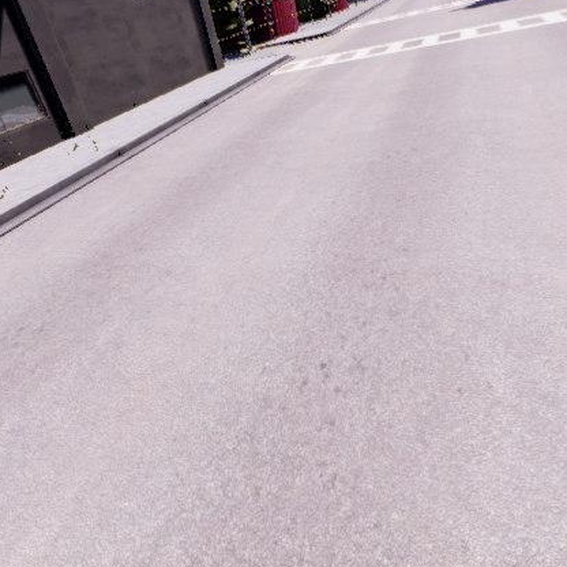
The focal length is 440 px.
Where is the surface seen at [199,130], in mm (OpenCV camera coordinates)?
(-2484, -4532, 12175)

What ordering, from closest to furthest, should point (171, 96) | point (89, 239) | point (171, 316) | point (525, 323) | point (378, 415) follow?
point (378, 415), point (525, 323), point (171, 316), point (89, 239), point (171, 96)

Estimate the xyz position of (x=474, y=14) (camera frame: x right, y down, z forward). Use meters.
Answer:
(9.70, -13.73, 20.97)

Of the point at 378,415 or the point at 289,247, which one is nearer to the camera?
the point at 378,415

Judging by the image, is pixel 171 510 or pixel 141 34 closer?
pixel 171 510

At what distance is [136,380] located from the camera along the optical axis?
4.08 m

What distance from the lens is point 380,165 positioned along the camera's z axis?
708 cm

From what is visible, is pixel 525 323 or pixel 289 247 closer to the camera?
pixel 525 323

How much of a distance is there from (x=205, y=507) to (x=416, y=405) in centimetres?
158

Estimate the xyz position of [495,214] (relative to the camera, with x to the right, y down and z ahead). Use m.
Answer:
(2.45, -0.84, 5.14)

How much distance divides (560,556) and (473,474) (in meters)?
0.51

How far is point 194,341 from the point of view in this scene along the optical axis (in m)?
4.37

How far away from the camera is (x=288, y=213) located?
6.31 m

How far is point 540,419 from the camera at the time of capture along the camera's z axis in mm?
3037

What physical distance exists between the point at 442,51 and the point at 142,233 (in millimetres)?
13094

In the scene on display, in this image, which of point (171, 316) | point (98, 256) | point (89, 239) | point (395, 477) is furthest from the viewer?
point (89, 239)

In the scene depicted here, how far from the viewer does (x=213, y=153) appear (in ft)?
32.2

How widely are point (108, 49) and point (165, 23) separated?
4.38 meters

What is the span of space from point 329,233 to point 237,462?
3.15 metres

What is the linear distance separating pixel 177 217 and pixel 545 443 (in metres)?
5.73

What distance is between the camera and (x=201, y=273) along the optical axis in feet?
17.8

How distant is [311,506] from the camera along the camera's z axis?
2875 mm

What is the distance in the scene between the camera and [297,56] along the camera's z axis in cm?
2210
